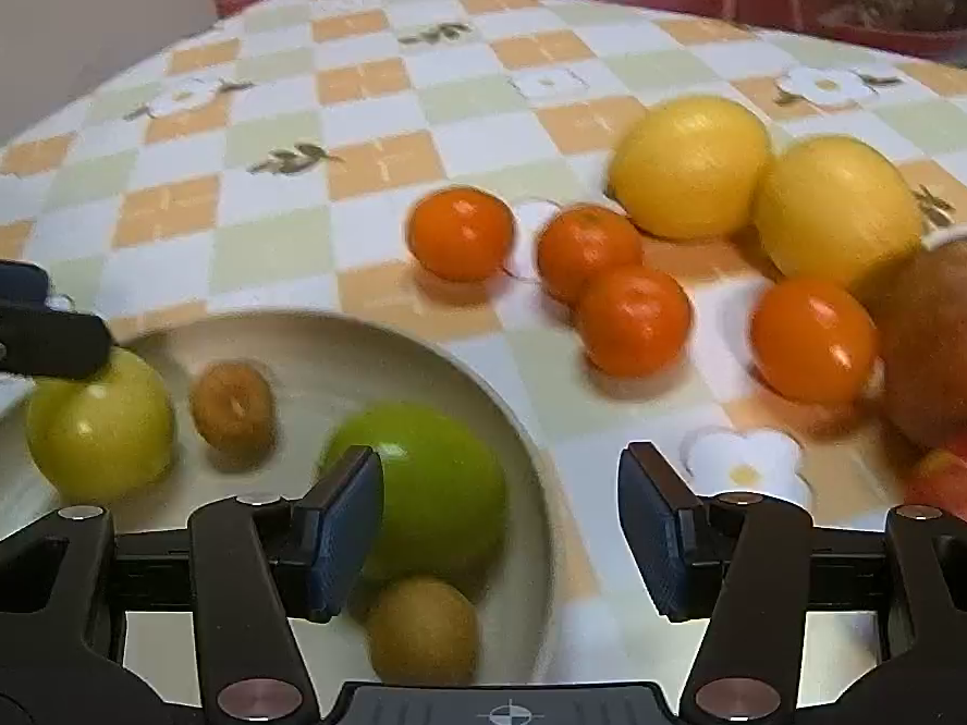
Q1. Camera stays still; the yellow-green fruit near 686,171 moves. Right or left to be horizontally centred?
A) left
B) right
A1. A

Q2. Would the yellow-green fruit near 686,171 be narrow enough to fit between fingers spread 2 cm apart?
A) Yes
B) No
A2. B

